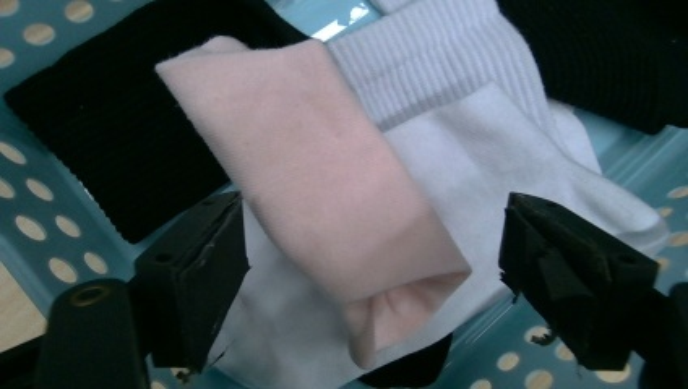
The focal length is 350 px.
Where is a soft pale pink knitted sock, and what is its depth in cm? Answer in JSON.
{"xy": [348, 216], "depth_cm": 10.4}
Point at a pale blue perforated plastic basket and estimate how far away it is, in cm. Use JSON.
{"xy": [64, 247], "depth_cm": 10.6}
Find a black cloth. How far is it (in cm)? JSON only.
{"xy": [96, 106], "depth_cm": 13.1}
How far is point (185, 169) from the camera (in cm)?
13.5
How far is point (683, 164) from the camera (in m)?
0.17
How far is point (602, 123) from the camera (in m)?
0.17
